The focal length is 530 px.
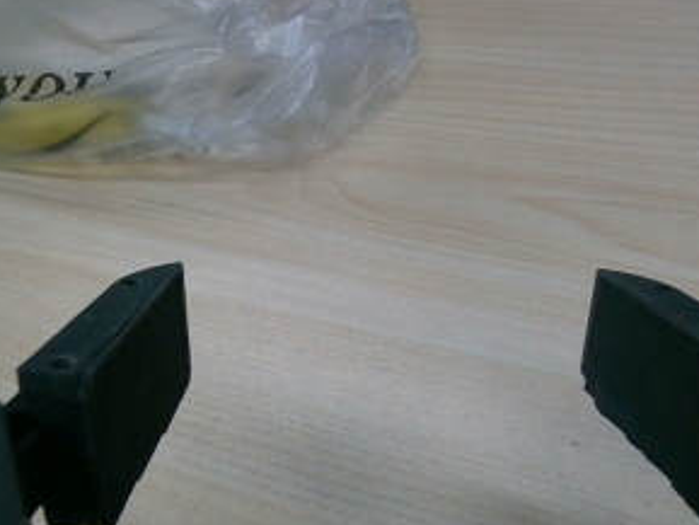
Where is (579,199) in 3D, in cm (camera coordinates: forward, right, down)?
(18.4, 8.0, -2.2)

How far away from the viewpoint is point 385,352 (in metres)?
0.15

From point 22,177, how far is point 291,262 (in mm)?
135

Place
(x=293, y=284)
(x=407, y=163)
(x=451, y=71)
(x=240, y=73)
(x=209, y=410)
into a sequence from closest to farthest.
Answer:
(x=209, y=410), (x=293, y=284), (x=407, y=163), (x=240, y=73), (x=451, y=71)

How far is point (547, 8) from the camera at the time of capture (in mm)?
302

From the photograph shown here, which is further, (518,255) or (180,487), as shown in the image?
(518,255)

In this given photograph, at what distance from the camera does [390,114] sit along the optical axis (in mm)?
233

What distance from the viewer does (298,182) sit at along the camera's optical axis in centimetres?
20.3

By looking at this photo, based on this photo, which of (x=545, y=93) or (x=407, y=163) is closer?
(x=407, y=163)

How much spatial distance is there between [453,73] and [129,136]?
0.504ft

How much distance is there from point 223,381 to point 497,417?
0.237 ft

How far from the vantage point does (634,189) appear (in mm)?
186

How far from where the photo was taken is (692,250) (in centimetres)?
16.4

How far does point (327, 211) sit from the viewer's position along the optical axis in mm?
190

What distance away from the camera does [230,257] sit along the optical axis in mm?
177

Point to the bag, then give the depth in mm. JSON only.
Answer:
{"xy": [189, 66], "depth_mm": 239}

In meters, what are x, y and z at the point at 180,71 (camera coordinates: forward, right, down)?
(0.237, -0.077, -0.087)

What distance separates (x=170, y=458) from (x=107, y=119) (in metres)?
0.16
